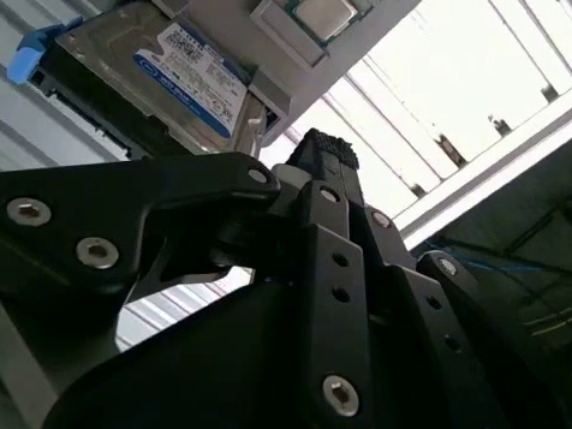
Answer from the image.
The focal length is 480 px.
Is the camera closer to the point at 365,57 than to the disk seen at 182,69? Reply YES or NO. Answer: NO
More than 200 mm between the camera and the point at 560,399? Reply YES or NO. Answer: NO
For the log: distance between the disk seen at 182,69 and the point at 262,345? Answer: approx. 20.0 cm
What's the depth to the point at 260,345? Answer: approx. 7.9 cm
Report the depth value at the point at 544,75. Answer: approx. 33.1 cm
